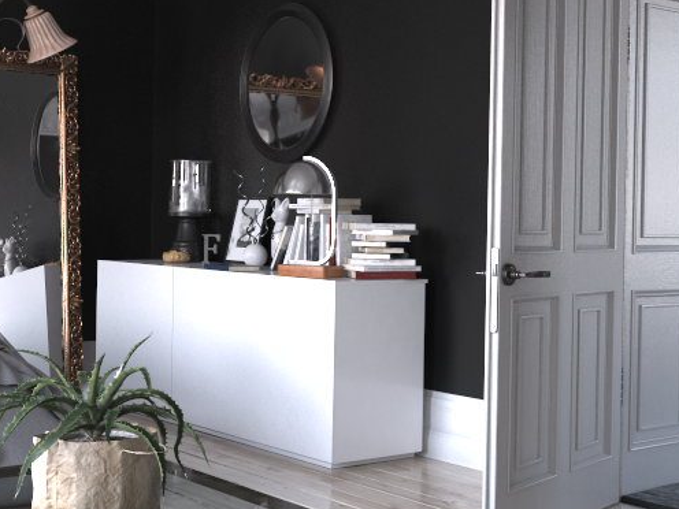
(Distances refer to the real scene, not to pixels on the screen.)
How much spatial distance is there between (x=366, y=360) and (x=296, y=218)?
100 cm

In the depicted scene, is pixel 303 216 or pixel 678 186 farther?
pixel 303 216

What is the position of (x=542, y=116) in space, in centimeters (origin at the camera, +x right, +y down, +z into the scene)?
(76, -52, 451)

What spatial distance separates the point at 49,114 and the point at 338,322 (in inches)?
121

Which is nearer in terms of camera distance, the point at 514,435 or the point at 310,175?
the point at 514,435

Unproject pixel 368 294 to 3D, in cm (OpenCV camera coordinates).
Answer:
(14, 19, 571)

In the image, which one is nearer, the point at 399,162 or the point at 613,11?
the point at 613,11

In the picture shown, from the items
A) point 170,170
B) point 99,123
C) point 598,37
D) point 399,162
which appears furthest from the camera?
point 99,123

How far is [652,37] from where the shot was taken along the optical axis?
527 centimetres

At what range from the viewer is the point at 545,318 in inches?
179

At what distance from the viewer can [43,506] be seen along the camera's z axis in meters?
2.30

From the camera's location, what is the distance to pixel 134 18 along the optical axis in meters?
8.16

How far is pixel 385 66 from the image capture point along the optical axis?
6.32 metres

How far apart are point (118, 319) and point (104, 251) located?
95cm

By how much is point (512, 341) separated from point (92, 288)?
4.31 m

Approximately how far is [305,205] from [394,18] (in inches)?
42.4

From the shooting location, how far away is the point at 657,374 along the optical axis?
537cm

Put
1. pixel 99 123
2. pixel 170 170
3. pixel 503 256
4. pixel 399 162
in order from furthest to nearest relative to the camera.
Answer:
pixel 99 123 > pixel 170 170 > pixel 399 162 > pixel 503 256

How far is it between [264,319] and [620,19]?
2.28 m

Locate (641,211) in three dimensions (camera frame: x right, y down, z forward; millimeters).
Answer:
(1316, -188, 5256)

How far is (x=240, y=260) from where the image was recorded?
7.22m

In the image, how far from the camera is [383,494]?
5.20 m

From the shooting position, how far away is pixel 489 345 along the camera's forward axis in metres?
4.26
